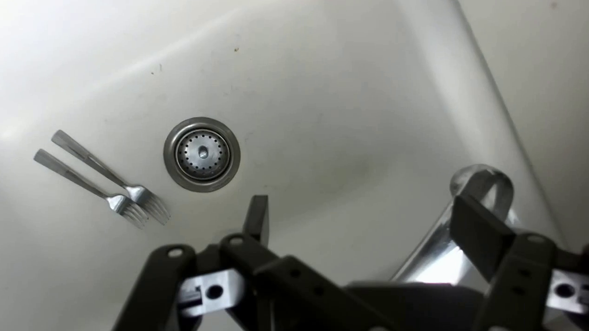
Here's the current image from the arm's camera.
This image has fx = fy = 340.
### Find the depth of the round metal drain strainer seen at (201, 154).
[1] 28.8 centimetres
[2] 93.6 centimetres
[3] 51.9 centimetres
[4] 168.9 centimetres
3

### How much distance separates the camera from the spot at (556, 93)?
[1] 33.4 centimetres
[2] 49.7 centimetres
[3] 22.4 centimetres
1

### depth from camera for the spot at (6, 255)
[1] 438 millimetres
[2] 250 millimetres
1

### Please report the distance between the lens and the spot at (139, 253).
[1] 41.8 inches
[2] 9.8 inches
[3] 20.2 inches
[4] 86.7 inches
3

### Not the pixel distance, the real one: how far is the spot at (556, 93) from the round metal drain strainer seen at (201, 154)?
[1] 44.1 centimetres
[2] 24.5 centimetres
1

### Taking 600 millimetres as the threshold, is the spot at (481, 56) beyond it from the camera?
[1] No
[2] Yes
1

